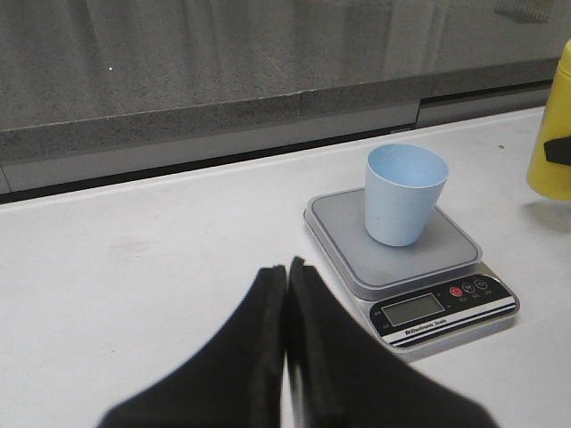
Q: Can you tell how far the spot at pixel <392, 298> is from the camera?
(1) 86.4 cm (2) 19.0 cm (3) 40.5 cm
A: (3)
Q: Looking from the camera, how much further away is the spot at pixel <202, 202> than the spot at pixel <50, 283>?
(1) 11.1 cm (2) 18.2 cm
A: (1)
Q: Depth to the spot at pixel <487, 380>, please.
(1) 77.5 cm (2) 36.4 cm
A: (2)
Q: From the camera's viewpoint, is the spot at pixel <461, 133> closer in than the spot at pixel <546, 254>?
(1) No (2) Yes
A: (1)
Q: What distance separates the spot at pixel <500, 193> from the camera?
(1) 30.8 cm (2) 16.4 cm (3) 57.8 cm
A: (3)
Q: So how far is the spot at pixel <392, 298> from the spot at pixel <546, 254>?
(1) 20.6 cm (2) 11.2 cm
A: (1)
